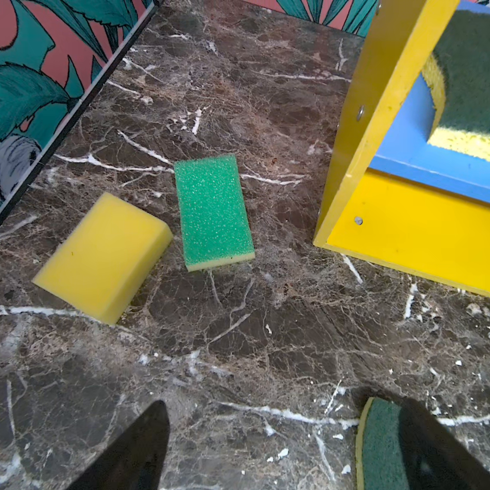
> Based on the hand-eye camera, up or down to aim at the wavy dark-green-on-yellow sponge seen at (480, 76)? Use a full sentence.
To line up on the wavy dark-green-on-yellow sponge seen at (480, 76), the camera view shows the gripper should go up.
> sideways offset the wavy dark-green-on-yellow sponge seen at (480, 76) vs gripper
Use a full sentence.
I need to move sideways to line up with the wavy dark-green-on-yellow sponge seen at (480, 76), and the move is 0.136 metres right.
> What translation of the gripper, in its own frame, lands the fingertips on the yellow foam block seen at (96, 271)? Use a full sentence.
The hand-frame displacement from the fingertips to the yellow foam block seen at (96, 271) is 0.161 metres left, 0.044 metres down and 0.162 metres forward.
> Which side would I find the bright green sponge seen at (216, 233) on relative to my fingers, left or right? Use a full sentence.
With respect to the fingers, the bright green sponge seen at (216, 233) is located on the left.
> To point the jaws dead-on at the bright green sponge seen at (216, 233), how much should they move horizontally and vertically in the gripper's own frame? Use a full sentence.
The in-plane displacement from the gripper axis to the bright green sponge seen at (216, 233) amounts to 0.062 metres left and 0.031 metres down.
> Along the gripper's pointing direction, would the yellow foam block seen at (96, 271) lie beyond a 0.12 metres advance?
Yes
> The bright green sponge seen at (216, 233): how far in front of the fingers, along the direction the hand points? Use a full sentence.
Only counting the approach direction, the bright green sponge seen at (216, 233) is forward of the fingertip plane by 0.208 metres.
